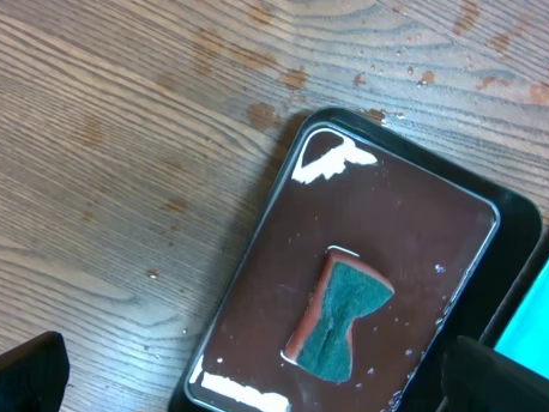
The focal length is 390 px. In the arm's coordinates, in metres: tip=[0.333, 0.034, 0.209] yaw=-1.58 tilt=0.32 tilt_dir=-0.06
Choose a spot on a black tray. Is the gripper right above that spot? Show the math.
Black tray: at (517, 234)
Spot straight below the gripper: (251, 221)
Gap right in the image: about 0.198 m
Gap up in the image: about -0.004 m
Image right, in the arm's axes = (cos(yaw), sin(yaw)) = (cos(-1.58), sin(-1.58)) = (-0.009, -1.000)
Image up, in the arm's axes = (-sin(yaw), cos(yaw)) = (1.000, -0.009)
Move = gap right * image right + gap up * image up = 0.198 * (-0.009, -1.000) + (-0.004) * (1.000, -0.009) = (-0.006, -0.198) m
Goal = tip + move = (0.333, 0.034) + (-0.006, -0.198) = (0.327, -0.164) m
Length of the move = sqrt((-0.006)^2 + (-0.198)^2) = 0.198 m
Lined up (within 0.02 m)? 0.198 >= 0.02, so no
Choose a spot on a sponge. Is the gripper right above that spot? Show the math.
Sponge: at (353, 292)
Spot straight below the gripper: (251, 221)
Gap right in the image: about 0.075 m
Gap up in the image: about -0.048 m
Image right, in the arm's axes = (cos(yaw), sin(yaw)) = (cos(-1.58), sin(-1.58)) = (-0.009, -1.000)
Image up, in the arm's axes = (-sin(yaw), cos(yaw)) = (1.000, -0.009)
Move = gap right * image right + gap up * image up = 0.075 * (-0.009, -1.000) + (-0.048) * (1.000, -0.009) = (-0.049, -0.075) m
Goal = tip + move = (0.333, 0.034) + (-0.049, -0.075) = (0.284, -0.041) m
Length of the move = sqrt((-0.049)^2 + (-0.075)^2) = 0.090 m
Lined up (within 0.02 m)? 0.090 >= 0.02, so no
